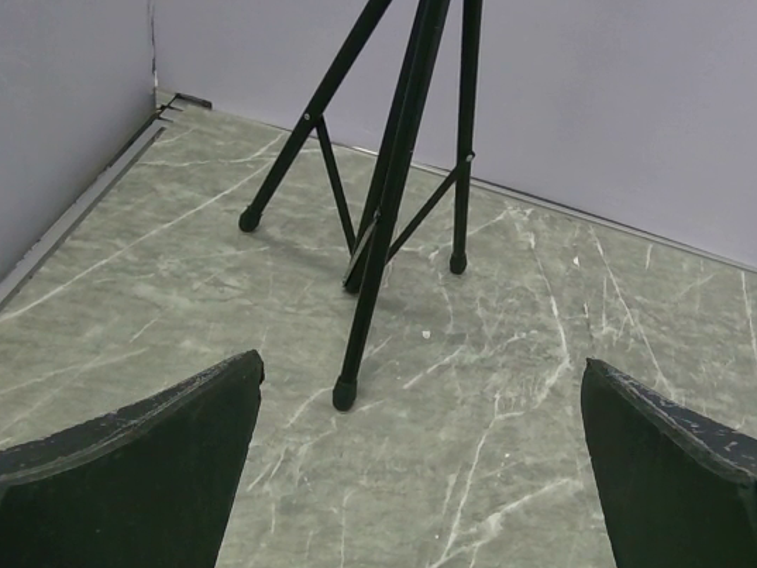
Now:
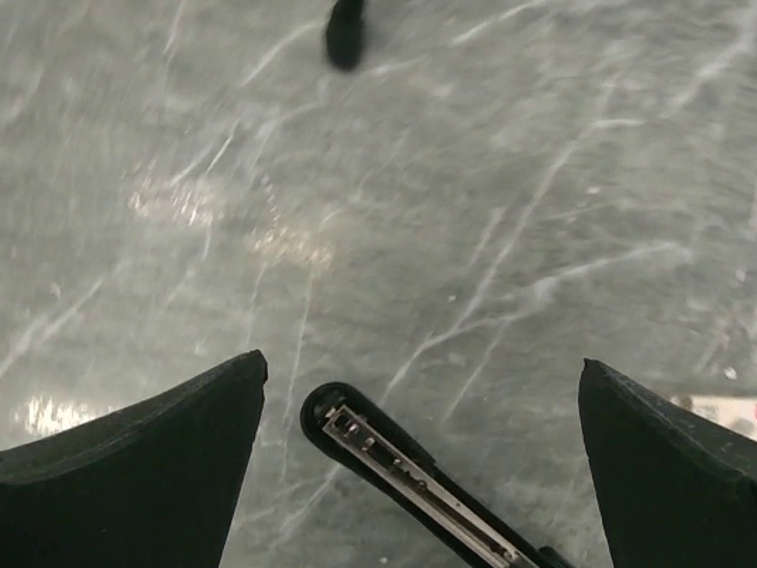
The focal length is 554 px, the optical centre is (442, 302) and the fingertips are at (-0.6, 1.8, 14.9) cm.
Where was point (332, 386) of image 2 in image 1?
out of view
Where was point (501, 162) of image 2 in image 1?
[447, 448]
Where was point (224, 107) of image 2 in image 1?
[277, 440]
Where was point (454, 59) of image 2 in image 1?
[406, 396]
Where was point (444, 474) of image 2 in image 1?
out of view
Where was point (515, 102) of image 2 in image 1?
[446, 413]
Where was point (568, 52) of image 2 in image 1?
[469, 383]
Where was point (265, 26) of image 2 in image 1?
[296, 394]
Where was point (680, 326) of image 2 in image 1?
[592, 532]
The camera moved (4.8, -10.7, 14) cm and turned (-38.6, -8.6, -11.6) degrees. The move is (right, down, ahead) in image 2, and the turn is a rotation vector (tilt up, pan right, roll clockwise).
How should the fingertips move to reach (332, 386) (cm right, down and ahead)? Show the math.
Same point in image 1: out of view, so can't triangulate
Depth by eye ≈ 24.4 cm
Right of the camera = (x - centre x) × depth / focal length = (332 - 442) × 24.4 / 554 = -4.8 cm
Down from the camera = (y - centre y) × depth / focal length = (386 - 302) × 24.4 / 554 = 3.7 cm
Offset = (right, down, depth) - fingertips = (-4.8, 3.7, 24.4) - (-0.6, 1.8, 14.9) = (-4.2, 1.9, 9.5) cm
Between the fingers? no
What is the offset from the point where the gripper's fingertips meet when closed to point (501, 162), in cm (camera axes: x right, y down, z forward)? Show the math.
Same point in image 1: (447, 448)
Lens distortion: small
Corrected for the turn = (447, 448) rotated by (38.6, 8.6, 11.6) degrees = (546, 66)
Parallax in y = 66 - 162 = -96 px
Pixels from centre = 66 - 302 = -236 px
Depth = (focal length × move down - pixels from centre × move ahead) / parallax = (554 × (-10.7) - (-236) × 14) / (-96) = (-5927.8 - (-3304)) / (-96) = -2623.8 / (-96) = 27.3 cm
Right of the camera = (x - centre x) × depth / focal length = (501 - 442) × 27.3 / 554 = 2.9 cm
Down from the camera = (y - centre y) × depth / focal length = (162 - 302) × 27.3 / 554 = -6.9 cm
Offset = (right, down, depth) - fingertips = (2.9, -6.9, 27.3) - (-0.6, 1.8, 14.9) = (3.5, -8.7, 12.4) cm
Between the fingers? no
